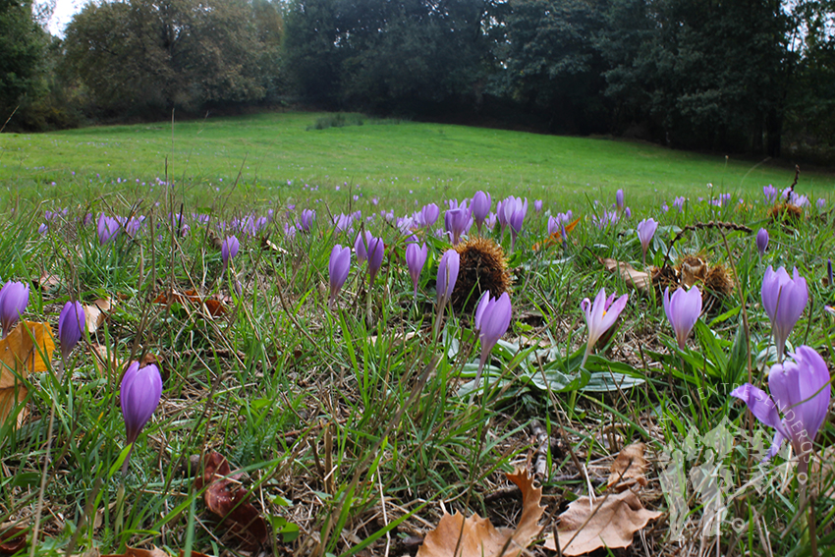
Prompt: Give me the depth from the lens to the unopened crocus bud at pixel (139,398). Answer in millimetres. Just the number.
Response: 260

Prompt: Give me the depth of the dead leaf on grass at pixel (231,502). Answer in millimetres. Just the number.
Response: 294

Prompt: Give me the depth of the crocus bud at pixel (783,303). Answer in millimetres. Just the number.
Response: 307

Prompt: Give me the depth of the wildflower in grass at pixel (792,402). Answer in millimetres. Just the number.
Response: 237

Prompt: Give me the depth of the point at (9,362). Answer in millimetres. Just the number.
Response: 343

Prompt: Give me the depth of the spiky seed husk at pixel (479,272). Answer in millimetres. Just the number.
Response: 535

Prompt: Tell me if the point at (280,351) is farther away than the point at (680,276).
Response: Nope.

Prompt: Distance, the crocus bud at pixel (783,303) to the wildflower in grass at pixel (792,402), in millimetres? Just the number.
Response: 89

